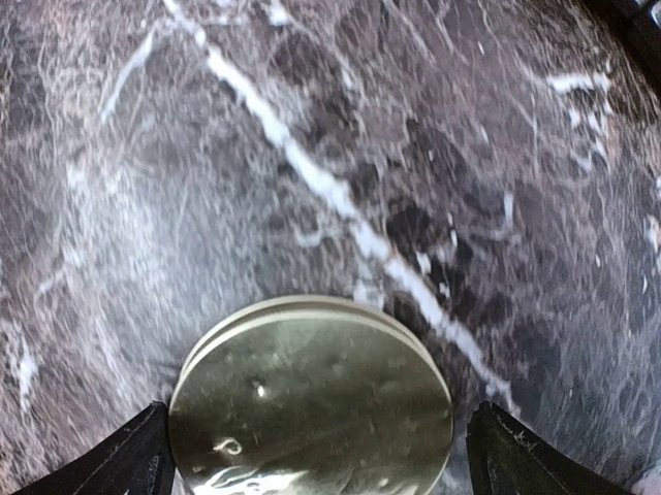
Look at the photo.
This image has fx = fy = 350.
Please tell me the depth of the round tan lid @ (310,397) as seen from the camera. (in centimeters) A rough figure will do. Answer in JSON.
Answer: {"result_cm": 9}
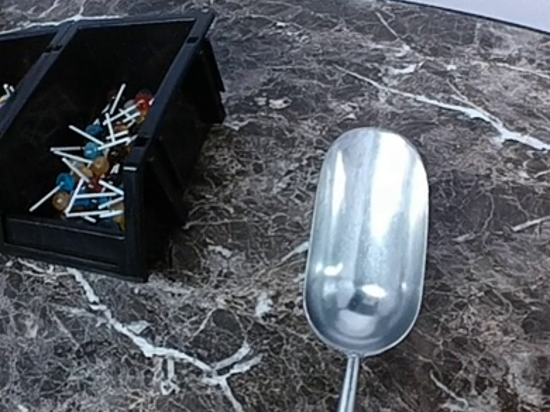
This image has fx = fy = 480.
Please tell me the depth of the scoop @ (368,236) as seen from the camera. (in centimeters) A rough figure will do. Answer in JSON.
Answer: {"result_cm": 23}
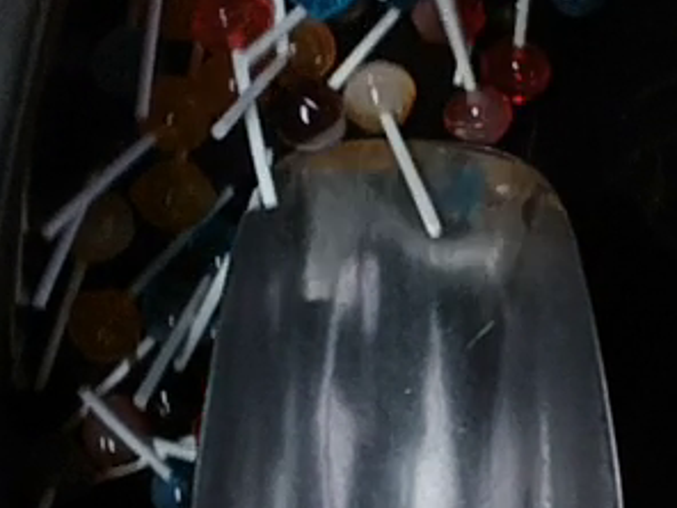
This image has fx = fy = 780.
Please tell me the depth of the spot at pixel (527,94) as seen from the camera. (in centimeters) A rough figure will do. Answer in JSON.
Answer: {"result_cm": 16}
